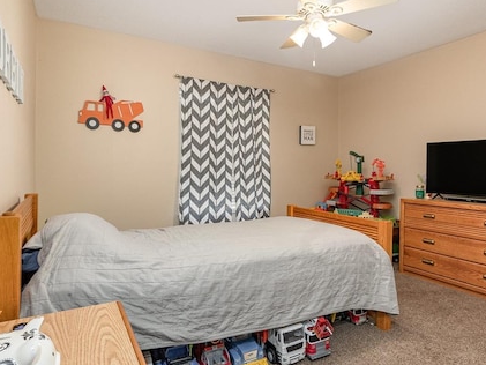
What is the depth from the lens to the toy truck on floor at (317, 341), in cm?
196.1
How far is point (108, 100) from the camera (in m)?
3.197
